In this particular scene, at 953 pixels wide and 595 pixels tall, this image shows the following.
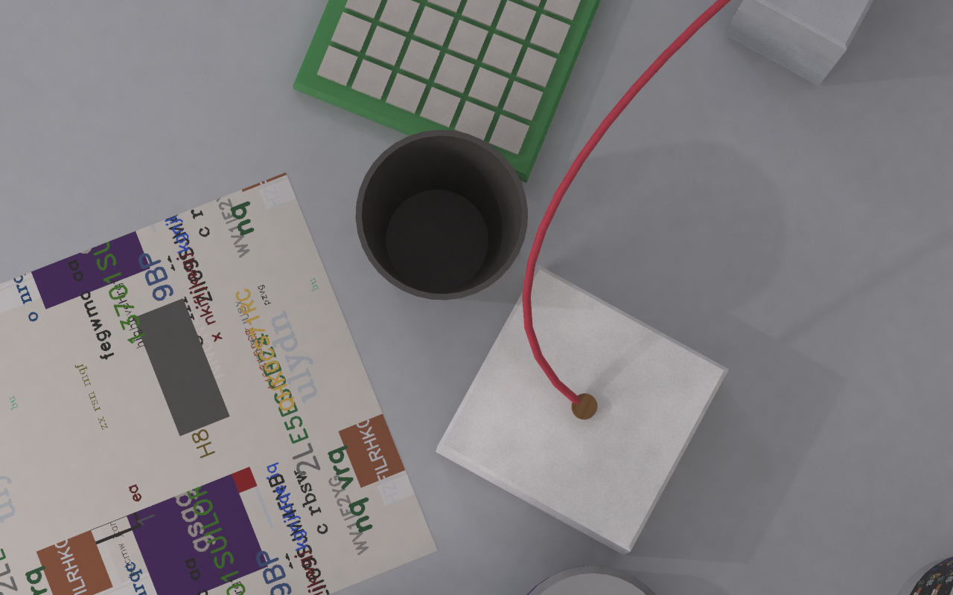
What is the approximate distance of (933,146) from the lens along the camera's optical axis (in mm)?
1603

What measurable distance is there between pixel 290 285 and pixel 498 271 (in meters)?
0.137

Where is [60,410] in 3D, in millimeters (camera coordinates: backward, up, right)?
(-1568, -58, -212)

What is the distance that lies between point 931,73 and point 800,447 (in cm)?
20.9

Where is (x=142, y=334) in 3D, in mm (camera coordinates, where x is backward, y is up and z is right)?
(-1575, -19, -171)

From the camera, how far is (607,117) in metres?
1.428

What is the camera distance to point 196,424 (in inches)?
61.82

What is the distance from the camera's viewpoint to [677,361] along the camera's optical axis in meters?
1.539

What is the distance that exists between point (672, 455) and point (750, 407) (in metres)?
0.069

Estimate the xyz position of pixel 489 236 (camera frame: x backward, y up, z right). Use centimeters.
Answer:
(-158.1, 3.2, 0.7)

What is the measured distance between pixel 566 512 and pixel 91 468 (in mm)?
244

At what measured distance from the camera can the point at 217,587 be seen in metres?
1.560

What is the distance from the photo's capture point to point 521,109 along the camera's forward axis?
1.580m

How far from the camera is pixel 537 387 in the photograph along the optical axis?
5.036 ft

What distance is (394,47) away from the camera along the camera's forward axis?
1581 millimetres

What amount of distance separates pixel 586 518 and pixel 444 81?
0.238 m

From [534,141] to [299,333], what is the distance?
15.6 centimetres

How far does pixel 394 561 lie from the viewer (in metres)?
1.565
